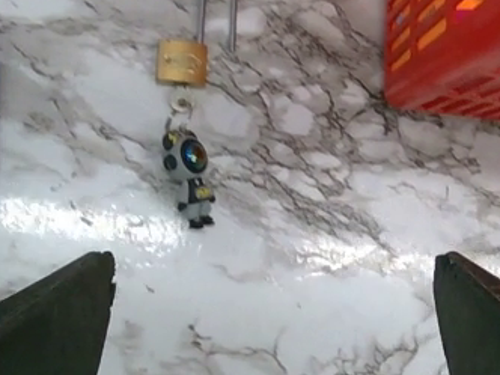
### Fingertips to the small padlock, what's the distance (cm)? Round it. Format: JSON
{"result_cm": 24}

